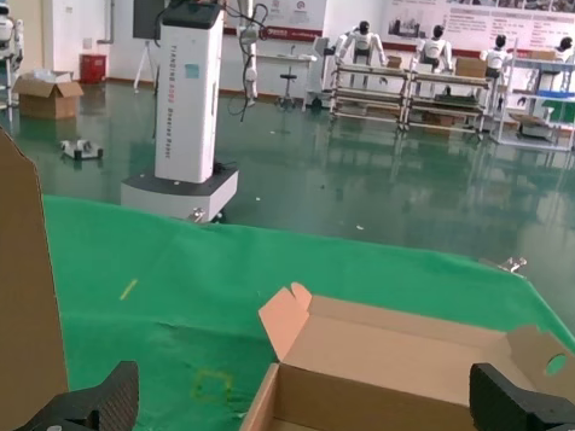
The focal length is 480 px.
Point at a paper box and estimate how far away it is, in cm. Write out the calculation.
Pixel: (44, 99)
Edges: (43, 117), (49, 83)
Size in the image = √((49 − 43)² + (117 − 83)²) = 35 px
True size ≈ 35.4 cm
Depth = focal length × true size / size in the image = 480 × 35.4 / 35 = 485.5 cm
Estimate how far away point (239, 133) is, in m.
4.930
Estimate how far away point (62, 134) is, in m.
4.295
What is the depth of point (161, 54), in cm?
237.7
